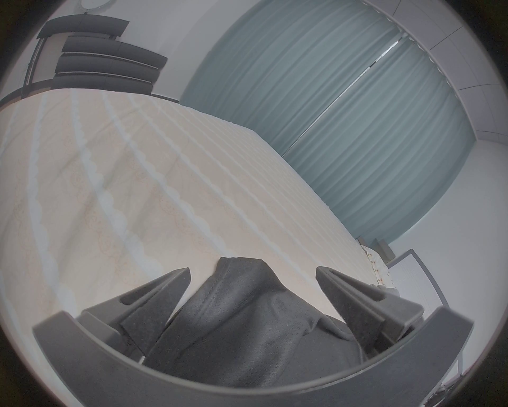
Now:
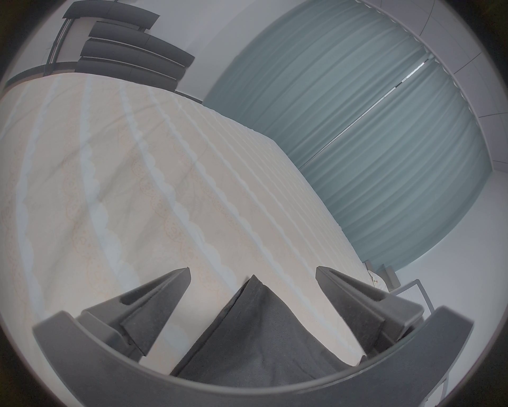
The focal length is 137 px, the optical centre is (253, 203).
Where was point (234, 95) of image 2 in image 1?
[210, 91]
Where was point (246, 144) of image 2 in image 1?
[225, 136]
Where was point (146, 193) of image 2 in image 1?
[142, 180]
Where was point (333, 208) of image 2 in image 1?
[320, 189]
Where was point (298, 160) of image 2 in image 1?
[281, 147]
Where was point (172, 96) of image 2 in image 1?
[151, 99]
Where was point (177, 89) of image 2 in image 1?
[153, 92]
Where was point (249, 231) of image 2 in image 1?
[234, 206]
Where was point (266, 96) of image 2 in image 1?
[242, 88]
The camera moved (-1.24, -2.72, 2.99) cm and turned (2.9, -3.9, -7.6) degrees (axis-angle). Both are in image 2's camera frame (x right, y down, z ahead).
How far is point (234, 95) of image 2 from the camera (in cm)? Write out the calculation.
In image 1: (210, 91)
Lens distortion: too large to triangulate
Estimated depth ≈ 140.9 cm
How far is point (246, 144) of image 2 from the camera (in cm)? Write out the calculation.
In image 1: (225, 136)
Lens distortion: too large to triangulate
Estimated depth ≈ 46.0 cm
